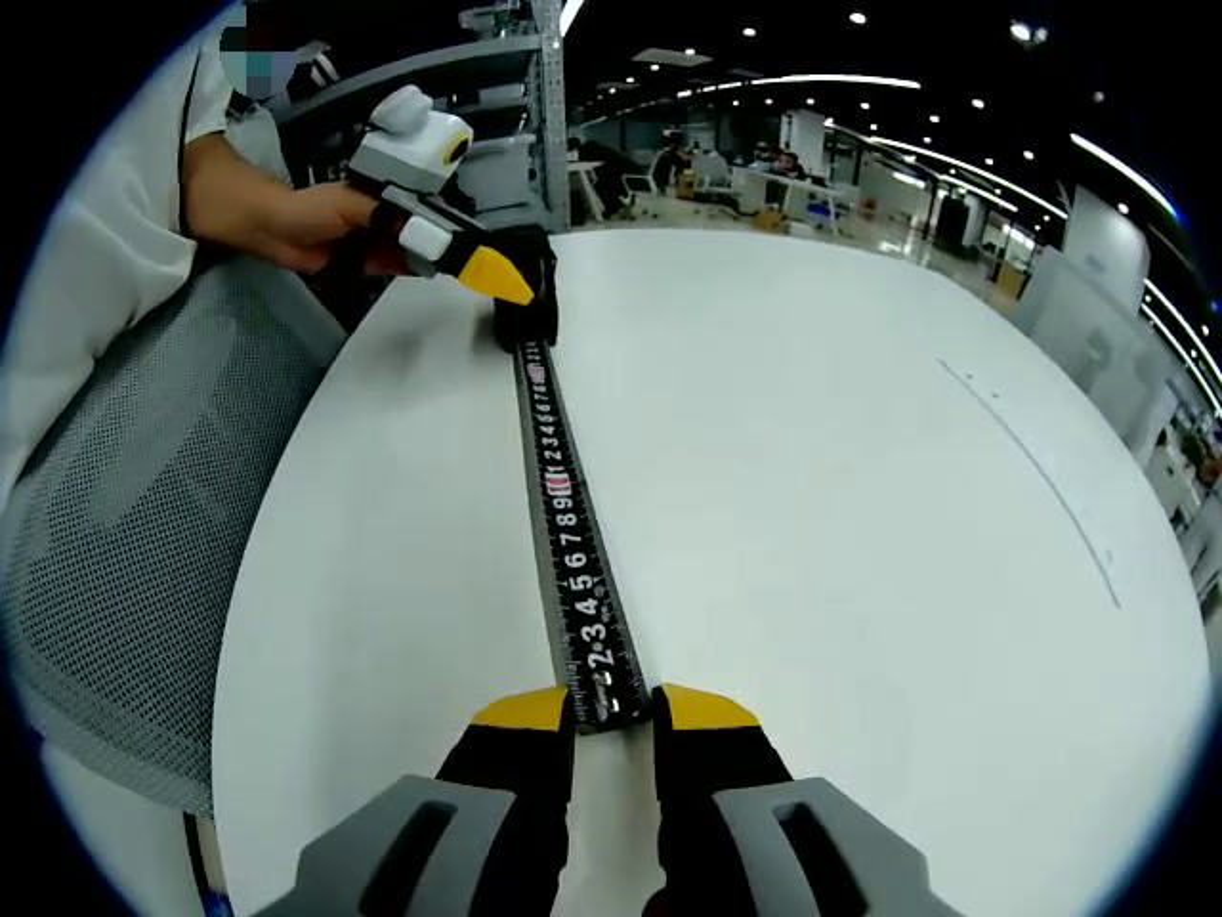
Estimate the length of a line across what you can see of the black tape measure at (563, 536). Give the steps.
Actual span ≈ 2.6 cm
Endpoints: (536, 545), (597, 527)
Apparent span = √((597 − 536)² + (545 − 527)²) = 64 px
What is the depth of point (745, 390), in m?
0.24
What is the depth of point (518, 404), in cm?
23.8
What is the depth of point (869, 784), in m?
0.09
